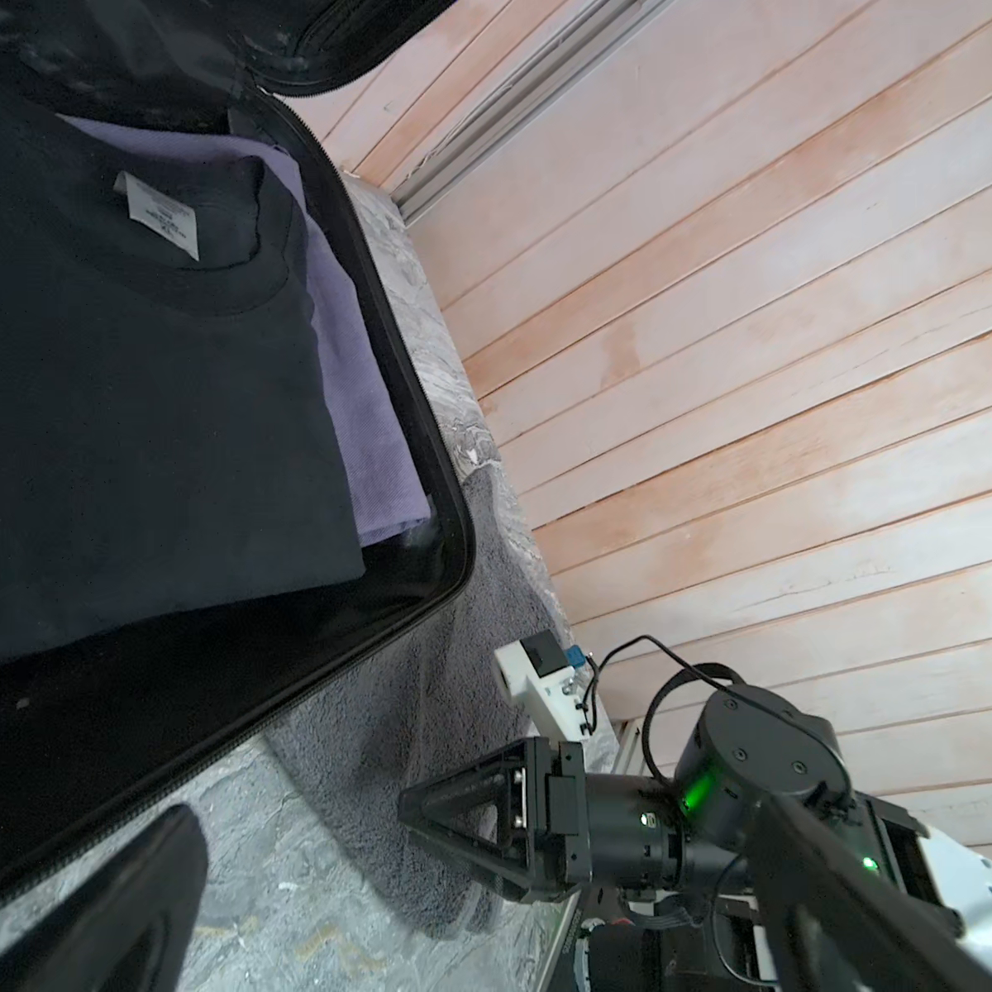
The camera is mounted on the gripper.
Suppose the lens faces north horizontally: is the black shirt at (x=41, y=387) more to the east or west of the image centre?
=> west
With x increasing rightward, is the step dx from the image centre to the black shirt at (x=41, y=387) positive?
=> no
